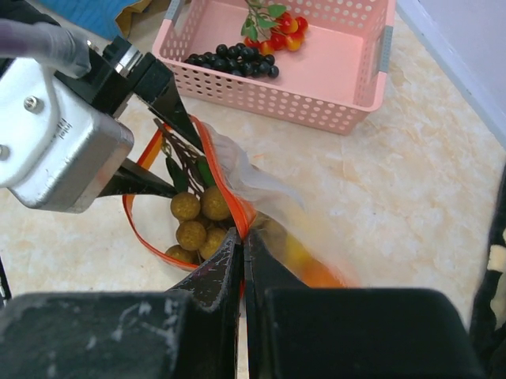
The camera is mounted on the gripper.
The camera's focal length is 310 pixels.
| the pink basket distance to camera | 48.0 cm |
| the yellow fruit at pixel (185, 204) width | 2.3 cm |
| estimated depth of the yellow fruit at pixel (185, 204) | 23.2 cm |
